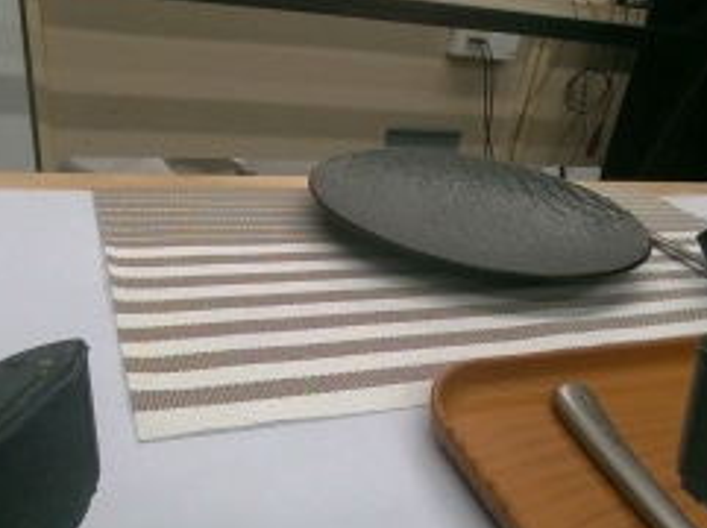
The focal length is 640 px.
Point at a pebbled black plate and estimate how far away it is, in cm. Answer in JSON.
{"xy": [491, 215], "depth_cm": 41.8}
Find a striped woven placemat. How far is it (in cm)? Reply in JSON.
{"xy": [288, 324], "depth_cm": 28.2}
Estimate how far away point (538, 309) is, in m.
0.325
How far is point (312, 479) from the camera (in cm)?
20.2
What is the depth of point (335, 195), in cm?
38.2
